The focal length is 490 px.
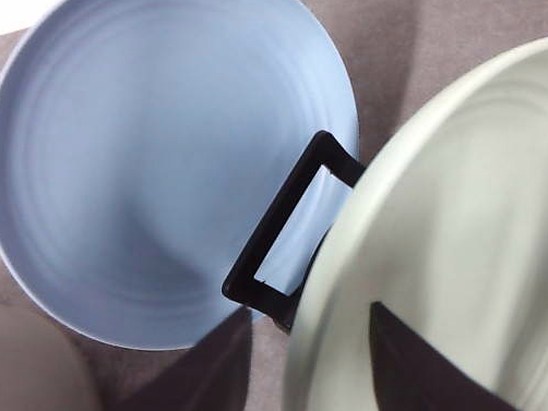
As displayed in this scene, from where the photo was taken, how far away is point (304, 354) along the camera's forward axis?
11.0cm

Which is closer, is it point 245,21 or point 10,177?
point 10,177

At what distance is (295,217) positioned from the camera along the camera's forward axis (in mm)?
309

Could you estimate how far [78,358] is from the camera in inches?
13.96

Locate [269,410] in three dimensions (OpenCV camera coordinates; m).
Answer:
(-0.003, 0.127, 0.309)

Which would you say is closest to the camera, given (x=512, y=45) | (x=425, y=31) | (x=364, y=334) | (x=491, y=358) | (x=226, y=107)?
(x=364, y=334)

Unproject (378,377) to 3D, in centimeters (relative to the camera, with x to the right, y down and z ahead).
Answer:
(2.3, 3.8, 10.7)

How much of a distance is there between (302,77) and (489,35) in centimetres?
14.0

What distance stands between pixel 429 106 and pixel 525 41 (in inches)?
9.71

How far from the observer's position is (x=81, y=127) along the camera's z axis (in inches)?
9.41

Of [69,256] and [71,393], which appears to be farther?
[71,393]

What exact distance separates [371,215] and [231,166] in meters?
0.191

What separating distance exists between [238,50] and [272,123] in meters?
0.046

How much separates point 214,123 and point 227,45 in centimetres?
4.3

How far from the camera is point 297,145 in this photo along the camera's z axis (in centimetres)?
30.0

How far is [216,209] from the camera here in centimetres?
29.4

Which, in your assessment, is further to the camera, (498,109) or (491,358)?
(491,358)

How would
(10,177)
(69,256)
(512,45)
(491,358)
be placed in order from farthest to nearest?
(512,45) > (69,256) > (10,177) > (491,358)

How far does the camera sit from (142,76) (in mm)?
250

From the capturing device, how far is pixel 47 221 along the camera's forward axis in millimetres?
237

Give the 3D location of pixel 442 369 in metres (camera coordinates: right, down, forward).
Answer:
(0.030, 0.029, 0.086)

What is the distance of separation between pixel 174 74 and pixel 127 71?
2.4 centimetres

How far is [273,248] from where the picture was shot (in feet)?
0.995
